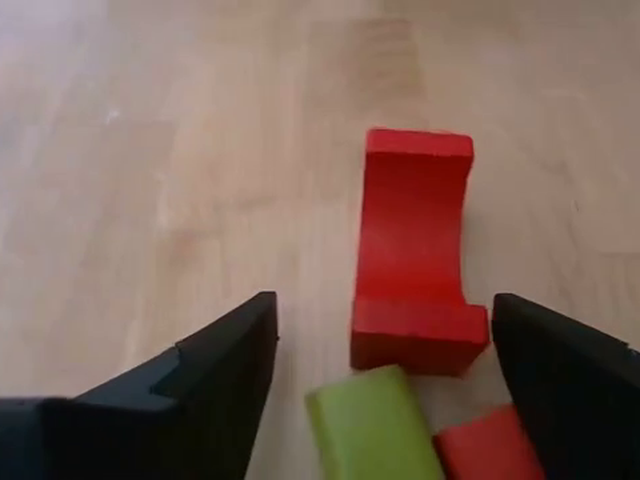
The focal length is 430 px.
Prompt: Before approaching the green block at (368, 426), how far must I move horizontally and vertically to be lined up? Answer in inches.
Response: 0.2 in to the left / 0.6 in down

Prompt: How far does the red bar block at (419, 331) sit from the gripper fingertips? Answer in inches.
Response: Approximately 0.6 in

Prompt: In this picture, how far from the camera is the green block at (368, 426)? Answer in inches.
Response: Approximately 3.8 in

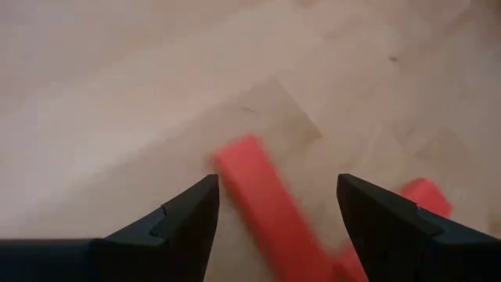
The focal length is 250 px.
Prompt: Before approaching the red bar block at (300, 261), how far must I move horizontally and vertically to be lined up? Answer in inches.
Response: 0.5 in to the right / 1.5 in down

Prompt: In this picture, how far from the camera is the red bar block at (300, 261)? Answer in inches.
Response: Approximately 4.7 in

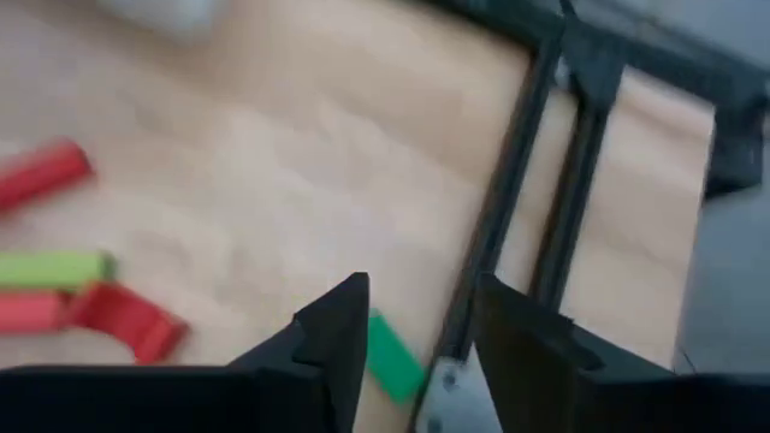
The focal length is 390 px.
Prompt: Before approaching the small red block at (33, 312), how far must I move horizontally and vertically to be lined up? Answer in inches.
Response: 9.3 in to the left / 3.4 in down

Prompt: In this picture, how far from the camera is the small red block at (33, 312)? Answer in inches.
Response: Approximately 9.7 in

